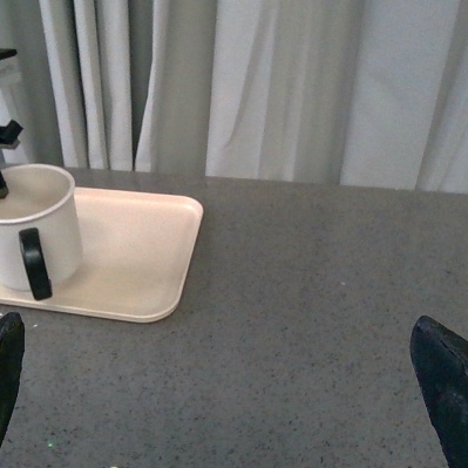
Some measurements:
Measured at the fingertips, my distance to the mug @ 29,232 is 33 cm.
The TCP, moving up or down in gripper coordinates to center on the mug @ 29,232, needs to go 14 cm down.
